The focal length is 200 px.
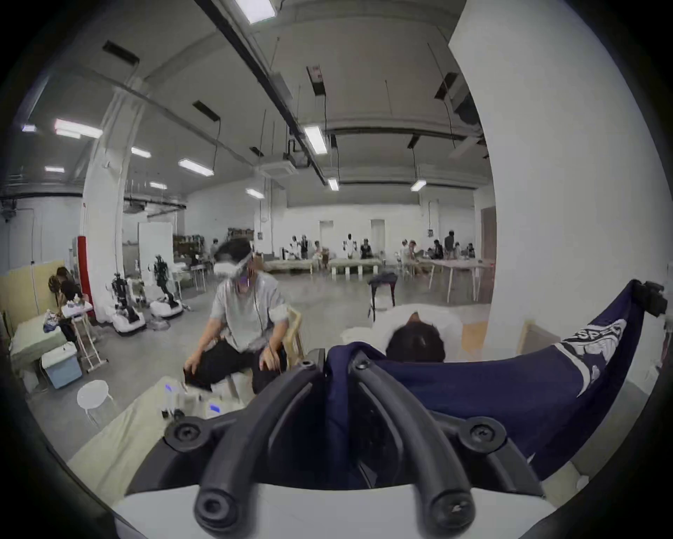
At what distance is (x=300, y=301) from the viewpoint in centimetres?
423.4

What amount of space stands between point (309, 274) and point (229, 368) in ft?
22.76

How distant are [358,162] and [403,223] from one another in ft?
12.05

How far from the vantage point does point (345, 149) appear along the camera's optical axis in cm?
745.8

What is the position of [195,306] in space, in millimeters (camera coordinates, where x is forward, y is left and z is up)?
(3521, 3019, -784)

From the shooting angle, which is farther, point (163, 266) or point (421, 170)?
point (421, 170)

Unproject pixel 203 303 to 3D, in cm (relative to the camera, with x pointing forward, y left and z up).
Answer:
(380.3, 301.0, -74.8)

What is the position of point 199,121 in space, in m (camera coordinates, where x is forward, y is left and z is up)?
(4.050, 4.284, 4.622)

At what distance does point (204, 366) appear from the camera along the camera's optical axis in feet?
2.86

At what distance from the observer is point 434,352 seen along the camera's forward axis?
1.730ft

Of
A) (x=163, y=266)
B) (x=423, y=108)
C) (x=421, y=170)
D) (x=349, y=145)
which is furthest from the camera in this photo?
(x=421, y=170)

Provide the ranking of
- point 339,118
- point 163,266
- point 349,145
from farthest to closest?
point 349,145 > point 339,118 > point 163,266

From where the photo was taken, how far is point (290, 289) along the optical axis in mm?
5294

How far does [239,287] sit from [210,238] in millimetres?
10435

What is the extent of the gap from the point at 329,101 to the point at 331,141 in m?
2.51

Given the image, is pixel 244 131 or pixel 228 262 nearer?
pixel 228 262

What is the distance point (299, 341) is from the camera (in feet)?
4.33

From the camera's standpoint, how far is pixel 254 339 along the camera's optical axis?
107.7 centimetres

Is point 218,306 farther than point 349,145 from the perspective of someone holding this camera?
No

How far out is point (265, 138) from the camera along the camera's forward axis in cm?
606.7

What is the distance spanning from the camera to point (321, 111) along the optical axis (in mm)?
4833

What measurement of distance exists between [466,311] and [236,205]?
405.89 inches

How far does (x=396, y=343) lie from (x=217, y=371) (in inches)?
38.64
